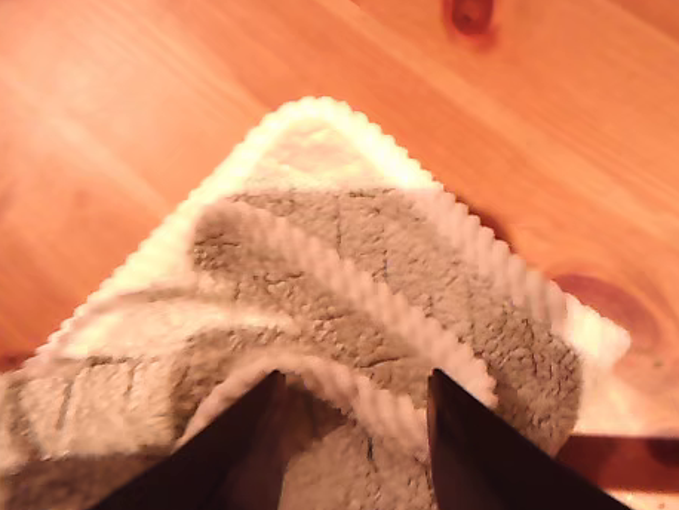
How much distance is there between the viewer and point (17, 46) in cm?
25.7

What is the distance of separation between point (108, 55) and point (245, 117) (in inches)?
2.35

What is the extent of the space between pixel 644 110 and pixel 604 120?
0.012 meters

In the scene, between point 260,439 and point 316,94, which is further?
point 316,94

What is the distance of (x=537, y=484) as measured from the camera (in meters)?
0.088

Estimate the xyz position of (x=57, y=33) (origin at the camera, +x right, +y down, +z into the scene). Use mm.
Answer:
(-106, -83, 255)

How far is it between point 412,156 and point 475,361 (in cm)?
7.4

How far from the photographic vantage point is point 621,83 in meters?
0.210

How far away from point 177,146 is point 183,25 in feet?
0.150

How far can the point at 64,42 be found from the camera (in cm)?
25.3

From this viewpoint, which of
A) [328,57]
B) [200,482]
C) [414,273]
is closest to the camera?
[200,482]

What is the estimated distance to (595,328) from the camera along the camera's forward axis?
0.176m

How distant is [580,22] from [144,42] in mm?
152

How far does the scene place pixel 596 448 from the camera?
0.195 metres

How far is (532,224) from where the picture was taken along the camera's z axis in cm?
20.9

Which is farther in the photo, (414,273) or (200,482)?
(414,273)

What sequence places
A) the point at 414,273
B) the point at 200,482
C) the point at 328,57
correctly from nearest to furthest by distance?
the point at 200,482
the point at 414,273
the point at 328,57

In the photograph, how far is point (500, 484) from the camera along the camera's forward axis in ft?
0.291

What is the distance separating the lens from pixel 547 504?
83 mm

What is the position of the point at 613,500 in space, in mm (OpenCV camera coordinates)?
(34, 31, 85)

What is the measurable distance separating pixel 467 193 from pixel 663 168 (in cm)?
5.8

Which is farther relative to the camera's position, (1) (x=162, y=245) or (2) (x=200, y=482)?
(1) (x=162, y=245)

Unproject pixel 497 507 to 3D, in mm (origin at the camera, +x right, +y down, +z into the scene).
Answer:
(21, 33, 89)
